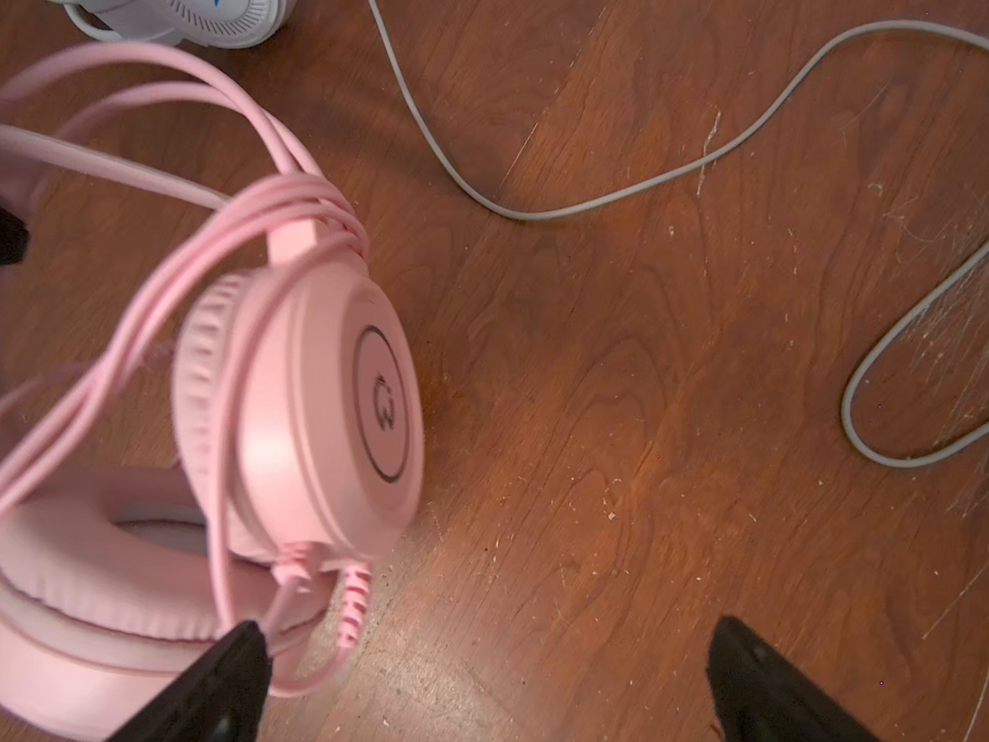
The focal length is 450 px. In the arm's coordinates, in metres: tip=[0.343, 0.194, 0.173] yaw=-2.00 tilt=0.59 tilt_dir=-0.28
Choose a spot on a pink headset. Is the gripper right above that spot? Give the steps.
Pink headset: at (80, 557)
Going straight down, the gripper lands at: (509, 518)
Offset right in the image ≈ -0.113 m
Offset up in the image ≈ 0.011 m, ignoring height (the point only appears below the landing spot because of the viewpoint)
Image right, in the arm's axes = (cos(yaw), sin(yaw)) = (cos(-2.00), sin(-2.00)) = (-0.416, -0.909)
Image up, in the arm's axes = (-sin(yaw), cos(yaw)) = (0.909, -0.416)
Move = offset right * image right + offset up * image up = -0.113 * (-0.416, -0.909) + 0.011 * (0.909, -0.416) = (0.057, 0.098) m
Goal = tip + move = (0.343, 0.194) + (0.057, 0.098) = (0.400, 0.292) m
Distance to move = sqrt(0.057^2 + 0.098^2) = 0.113 m
Lined up (within 0.02 m)? 0.113 >= 0.02, so no
